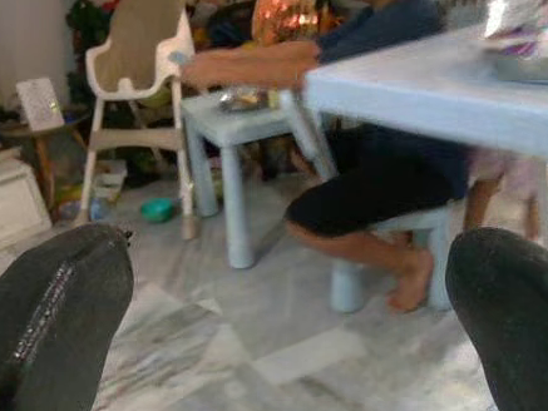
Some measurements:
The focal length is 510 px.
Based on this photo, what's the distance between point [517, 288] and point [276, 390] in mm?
1166 mm
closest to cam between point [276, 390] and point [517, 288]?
point [517, 288]
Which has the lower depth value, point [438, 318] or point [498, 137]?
point [498, 137]
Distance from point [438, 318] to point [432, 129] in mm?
917 mm
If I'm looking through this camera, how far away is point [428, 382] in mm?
1144 mm
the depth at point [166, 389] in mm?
1208 mm
